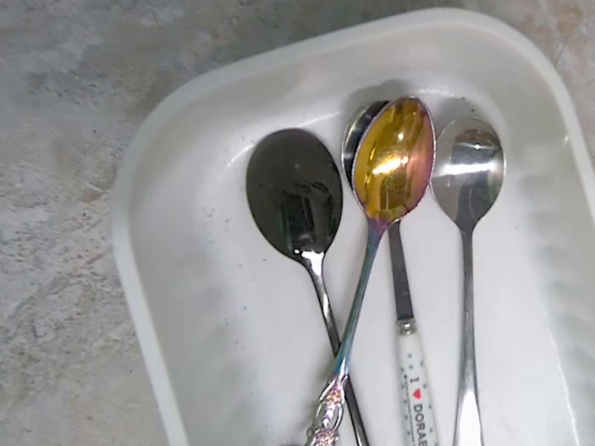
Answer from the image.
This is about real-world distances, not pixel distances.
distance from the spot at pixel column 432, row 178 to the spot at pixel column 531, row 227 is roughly 5.2 cm
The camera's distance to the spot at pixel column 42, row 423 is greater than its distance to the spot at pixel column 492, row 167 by 4.4 cm.
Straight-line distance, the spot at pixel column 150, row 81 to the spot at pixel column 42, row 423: 13.9 cm.
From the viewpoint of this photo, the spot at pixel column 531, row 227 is 24.9 cm away.
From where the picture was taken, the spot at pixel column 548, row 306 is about 25.2 cm away.
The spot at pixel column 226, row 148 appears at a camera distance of 25.9 cm.
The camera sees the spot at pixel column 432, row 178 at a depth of 24.5 cm.
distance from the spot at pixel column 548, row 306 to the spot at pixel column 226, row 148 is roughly 15.9 cm
